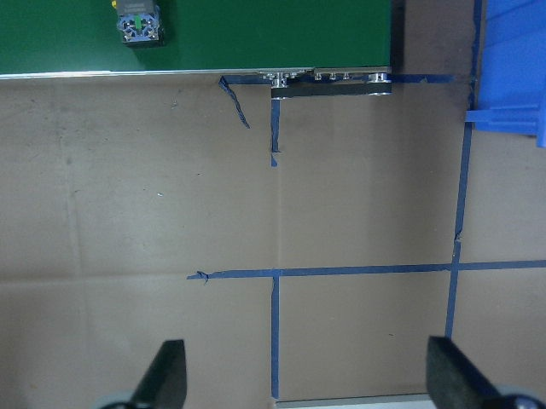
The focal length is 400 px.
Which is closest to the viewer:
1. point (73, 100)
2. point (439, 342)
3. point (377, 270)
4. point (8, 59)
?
point (439, 342)

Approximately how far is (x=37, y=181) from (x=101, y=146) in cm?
8.8

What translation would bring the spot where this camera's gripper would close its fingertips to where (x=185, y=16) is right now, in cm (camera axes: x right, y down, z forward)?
(-9.8, -23.9, 22.2)

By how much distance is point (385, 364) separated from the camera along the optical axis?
1.820 feet

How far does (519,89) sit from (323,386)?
1.452 feet

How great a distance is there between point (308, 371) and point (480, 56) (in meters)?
0.463

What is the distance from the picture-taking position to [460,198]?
51.2 centimetres

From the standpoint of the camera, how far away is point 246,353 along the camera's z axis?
539mm

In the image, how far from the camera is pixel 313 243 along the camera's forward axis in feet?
1.679

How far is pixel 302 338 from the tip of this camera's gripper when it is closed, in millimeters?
399

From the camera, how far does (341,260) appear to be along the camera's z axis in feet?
1.703

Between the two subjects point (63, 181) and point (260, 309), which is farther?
point (260, 309)

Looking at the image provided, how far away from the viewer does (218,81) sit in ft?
1.519

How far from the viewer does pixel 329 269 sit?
20.49 inches

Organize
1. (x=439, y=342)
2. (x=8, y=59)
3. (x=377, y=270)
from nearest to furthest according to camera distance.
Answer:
1. (x=439, y=342)
2. (x=8, y=59)
3. (x=377, y=270)

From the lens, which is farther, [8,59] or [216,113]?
[216,113]

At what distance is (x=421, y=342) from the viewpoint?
0.551 meters

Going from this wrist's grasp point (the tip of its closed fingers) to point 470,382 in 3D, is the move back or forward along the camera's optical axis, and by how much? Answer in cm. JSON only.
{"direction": "back", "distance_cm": 4.7}

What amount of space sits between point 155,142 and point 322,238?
0.782 feet

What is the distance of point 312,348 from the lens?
1.780ft

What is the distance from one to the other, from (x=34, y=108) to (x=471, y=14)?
1.711 ft

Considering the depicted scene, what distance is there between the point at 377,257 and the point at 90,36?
414mm

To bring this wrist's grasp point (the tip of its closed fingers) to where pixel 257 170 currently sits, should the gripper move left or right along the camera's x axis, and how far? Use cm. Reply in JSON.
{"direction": "left", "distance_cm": 3.3}

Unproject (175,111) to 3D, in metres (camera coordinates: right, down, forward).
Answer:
(-0.117, -0.110, 0.467)

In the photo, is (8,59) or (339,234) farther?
(339,234)

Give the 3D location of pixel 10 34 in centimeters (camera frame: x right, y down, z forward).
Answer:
(-25.3, -16.3, 37.6)

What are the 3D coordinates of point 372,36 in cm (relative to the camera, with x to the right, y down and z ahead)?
(9.6, -16.7, 39.2)
